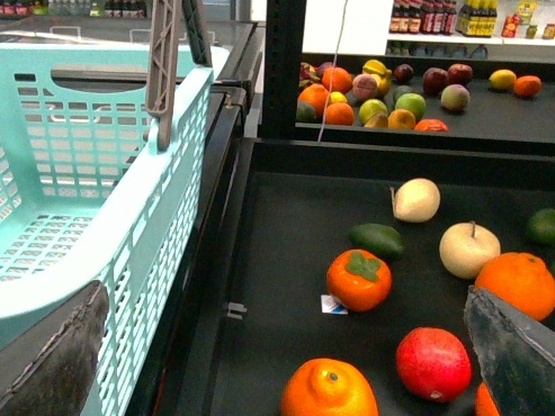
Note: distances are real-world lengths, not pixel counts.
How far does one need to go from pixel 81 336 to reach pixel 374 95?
139.0cm

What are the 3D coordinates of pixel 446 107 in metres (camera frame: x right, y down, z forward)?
(0.508, -0.305, 1.386)

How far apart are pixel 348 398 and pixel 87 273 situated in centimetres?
34.9

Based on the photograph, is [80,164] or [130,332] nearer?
[130,332]

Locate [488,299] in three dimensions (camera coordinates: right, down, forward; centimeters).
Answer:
(4.4, 1.9, 9.8)

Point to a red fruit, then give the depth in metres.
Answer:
(435,362), 0.503 metres

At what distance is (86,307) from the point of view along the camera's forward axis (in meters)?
0.087

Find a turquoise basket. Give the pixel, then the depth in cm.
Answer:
[34,155], 49.9 cm

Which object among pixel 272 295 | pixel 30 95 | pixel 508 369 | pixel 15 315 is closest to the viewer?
pixel 508 369

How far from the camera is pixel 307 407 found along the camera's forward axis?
0.438m

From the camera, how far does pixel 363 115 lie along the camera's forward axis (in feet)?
3.985

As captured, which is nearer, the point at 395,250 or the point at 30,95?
the point at 30,95

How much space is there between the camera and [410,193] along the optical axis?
0.837 metres

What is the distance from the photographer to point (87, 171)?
507mm

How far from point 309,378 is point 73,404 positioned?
1.329ft

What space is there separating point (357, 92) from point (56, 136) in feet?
3.484

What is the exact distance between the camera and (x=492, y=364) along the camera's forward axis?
0.094 m

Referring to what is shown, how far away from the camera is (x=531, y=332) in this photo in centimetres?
8.6

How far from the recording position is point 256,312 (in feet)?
2.106
